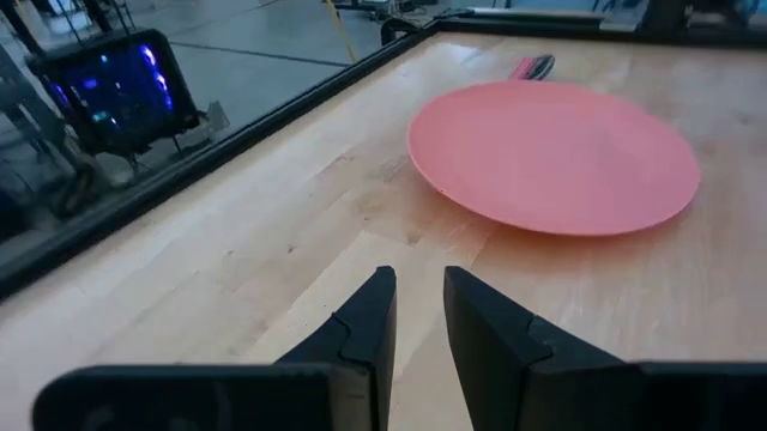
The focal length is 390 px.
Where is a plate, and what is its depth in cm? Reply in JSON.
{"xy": [551, 156], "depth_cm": 38.3}
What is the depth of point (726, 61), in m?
0.512
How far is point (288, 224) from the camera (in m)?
0.345
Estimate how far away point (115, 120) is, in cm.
191.7
